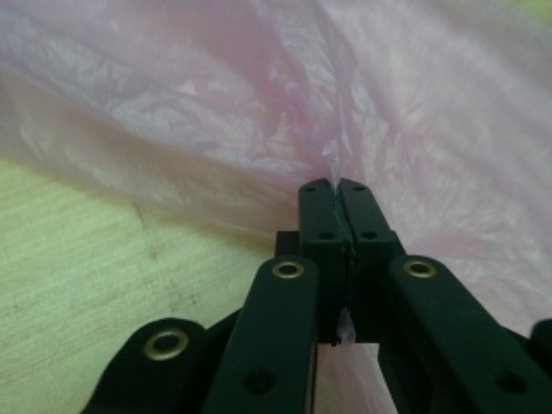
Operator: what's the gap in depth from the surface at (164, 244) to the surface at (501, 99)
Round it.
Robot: approximately 0.03 m
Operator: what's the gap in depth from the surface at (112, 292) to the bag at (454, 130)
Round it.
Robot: approximately 0.02 m
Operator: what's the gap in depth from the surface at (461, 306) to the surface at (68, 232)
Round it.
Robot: approximately 0.06 m
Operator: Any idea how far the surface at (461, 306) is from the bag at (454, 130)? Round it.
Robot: approximately 0.09 m
